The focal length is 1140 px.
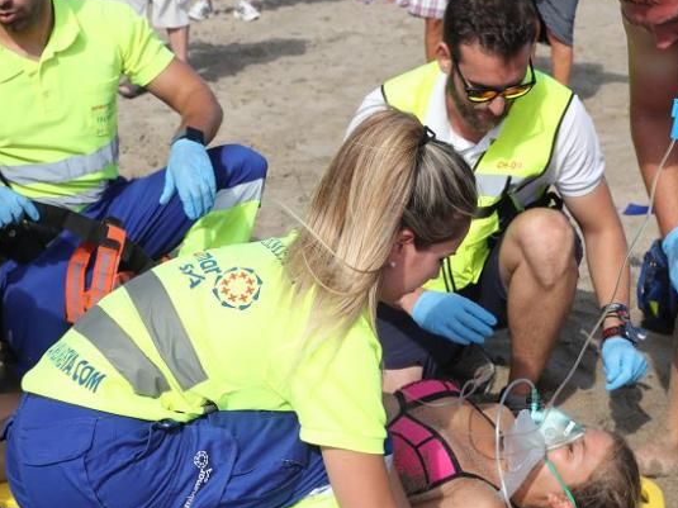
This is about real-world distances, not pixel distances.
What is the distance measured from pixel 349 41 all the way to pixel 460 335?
5.61m

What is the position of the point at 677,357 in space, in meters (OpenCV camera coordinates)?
(1.04, 0.32, 3.48)

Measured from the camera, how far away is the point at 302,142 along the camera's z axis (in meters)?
6.18

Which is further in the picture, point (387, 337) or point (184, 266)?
point (387, 337)

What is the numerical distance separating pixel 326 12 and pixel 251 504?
777 centimetres

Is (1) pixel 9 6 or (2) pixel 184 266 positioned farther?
(1) pixel 9 6

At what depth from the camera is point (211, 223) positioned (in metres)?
3.92

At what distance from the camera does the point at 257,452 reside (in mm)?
2399

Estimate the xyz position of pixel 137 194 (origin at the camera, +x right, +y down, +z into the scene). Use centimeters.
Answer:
(-67, -20, 381)

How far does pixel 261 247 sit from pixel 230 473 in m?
0.49

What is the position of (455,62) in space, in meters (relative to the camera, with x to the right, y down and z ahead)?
(0.34, -0.56, 3.35)

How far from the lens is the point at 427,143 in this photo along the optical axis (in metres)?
2.24

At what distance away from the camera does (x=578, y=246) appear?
367cm

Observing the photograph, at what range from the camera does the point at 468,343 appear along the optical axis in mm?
3541

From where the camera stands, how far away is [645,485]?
3290 mm

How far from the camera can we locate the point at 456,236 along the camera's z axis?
7.54 ft

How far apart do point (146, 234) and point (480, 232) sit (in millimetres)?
1108

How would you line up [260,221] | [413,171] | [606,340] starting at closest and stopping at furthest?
[413,171] < [606,340] < [260,221]

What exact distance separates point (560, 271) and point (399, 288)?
131 centimetres

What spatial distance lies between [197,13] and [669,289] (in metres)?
5.91

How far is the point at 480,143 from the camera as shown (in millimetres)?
3524

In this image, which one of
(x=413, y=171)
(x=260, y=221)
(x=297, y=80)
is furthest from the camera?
(x=297, y=80)
